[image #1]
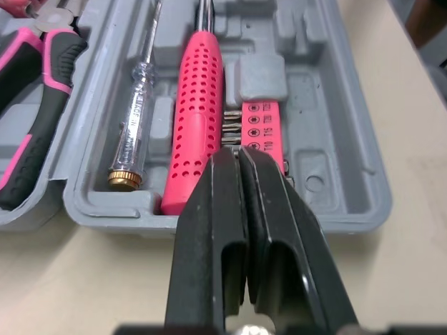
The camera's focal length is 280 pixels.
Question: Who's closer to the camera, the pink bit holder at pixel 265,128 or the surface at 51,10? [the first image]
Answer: pink bit holder at pixel 265,128

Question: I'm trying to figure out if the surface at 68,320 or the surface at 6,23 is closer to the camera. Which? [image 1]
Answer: surface at 68,320

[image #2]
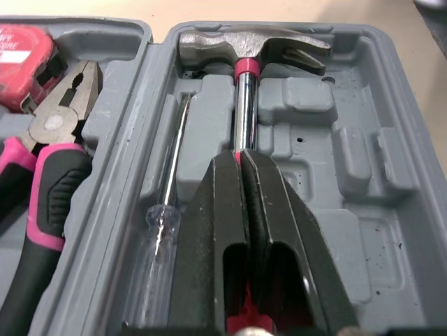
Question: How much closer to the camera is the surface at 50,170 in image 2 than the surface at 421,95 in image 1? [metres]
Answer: 0.033

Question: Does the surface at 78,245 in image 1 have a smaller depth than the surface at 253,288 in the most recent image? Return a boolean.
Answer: False

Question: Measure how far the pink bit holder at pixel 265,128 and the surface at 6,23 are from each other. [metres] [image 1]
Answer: 0.170

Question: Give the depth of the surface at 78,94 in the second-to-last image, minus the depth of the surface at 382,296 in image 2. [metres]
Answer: 0.040

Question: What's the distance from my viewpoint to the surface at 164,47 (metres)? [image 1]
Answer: 0.149

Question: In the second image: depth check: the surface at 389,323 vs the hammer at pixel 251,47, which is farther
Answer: hammer at pixel 251,47

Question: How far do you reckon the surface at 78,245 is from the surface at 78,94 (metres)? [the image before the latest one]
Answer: 0.069

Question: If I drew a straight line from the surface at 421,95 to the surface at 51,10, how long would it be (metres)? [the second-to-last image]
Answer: 0.211

